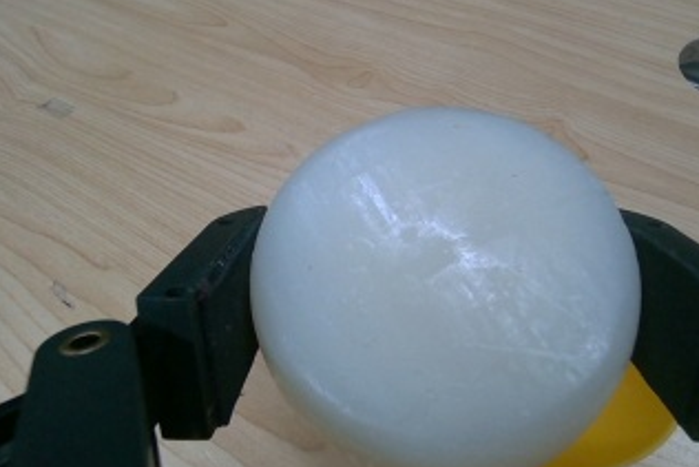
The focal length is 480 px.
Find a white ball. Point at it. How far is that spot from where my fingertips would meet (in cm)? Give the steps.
Where the fingertips would meet: pixel (430, 249), depth ~ 11.2 cm
White ball: pixel (447, 299), depth ~ 7.0 cm
Ahead = object depth - fingertip depth = 7.0 - 11.2 = -4.2 cm
Right of the fingertips ~ -0.1 cm
Down from the fingertips ~ 0.5 cm
Total distance = sqrt(ahead**2 + right**2 + down**2) = sqrt((-4.2)**2 + (-0.1)**2 + 0.5**2) = 4.2 cm
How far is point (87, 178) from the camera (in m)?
0.246
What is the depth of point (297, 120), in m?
0.254
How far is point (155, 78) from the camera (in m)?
0.280
